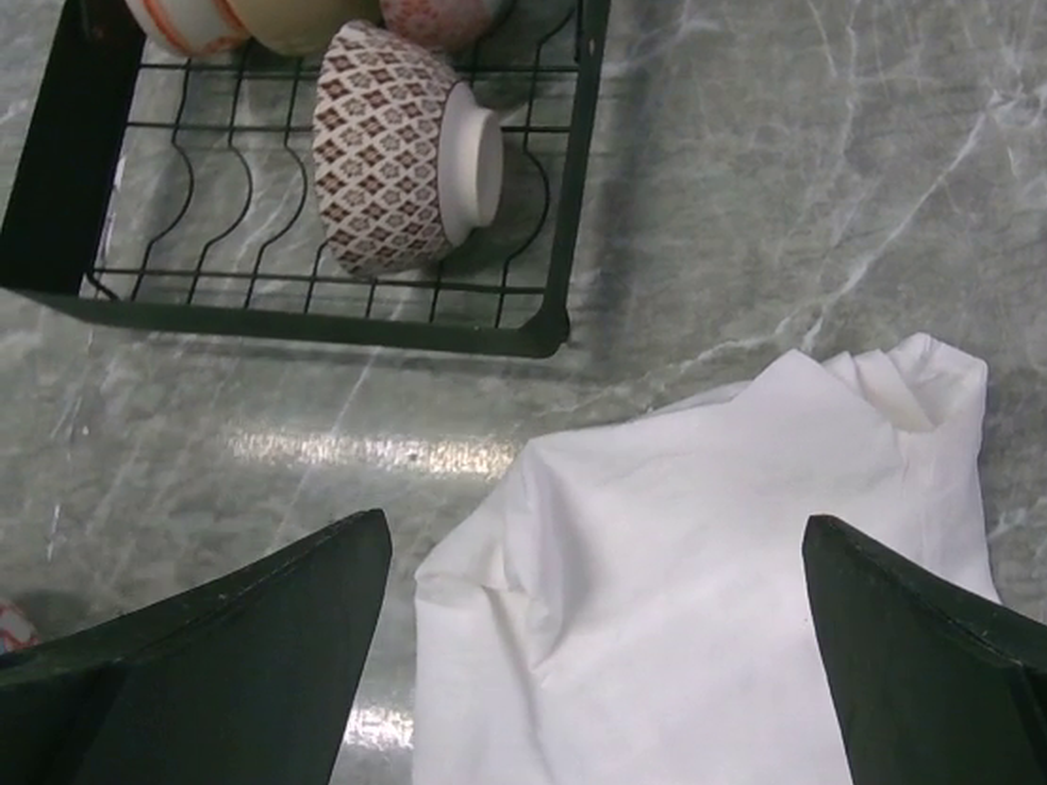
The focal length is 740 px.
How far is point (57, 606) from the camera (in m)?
0.411
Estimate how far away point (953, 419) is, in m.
0.322
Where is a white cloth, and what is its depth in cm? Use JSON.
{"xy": [627, 725], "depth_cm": 35.2}
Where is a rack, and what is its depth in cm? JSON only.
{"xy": [161, 214], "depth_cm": 44.5}
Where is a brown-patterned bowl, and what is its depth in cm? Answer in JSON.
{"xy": [408, 153], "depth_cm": 31.2}
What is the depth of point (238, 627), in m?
0.092
